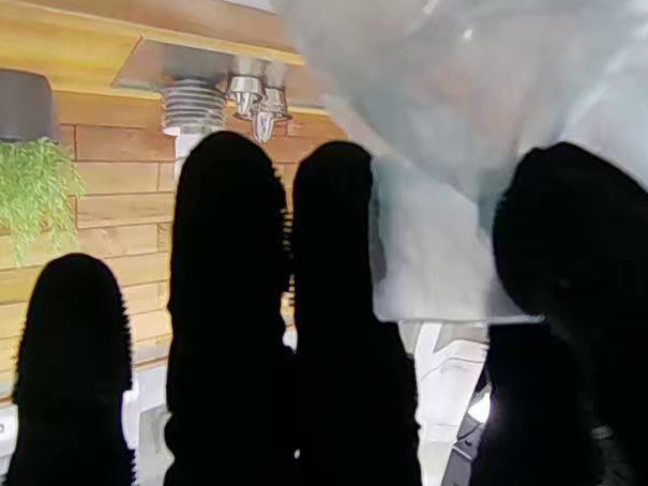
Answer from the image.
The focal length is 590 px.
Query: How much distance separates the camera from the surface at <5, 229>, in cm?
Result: ~45.5 cm
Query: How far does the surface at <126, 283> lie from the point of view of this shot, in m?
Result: ~0.542 m
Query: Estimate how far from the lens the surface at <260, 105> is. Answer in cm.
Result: ~61.4 cm
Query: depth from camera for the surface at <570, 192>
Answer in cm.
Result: ~8.0 cm
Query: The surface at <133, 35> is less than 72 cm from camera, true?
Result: yep
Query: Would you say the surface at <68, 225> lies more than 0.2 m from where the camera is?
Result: yep
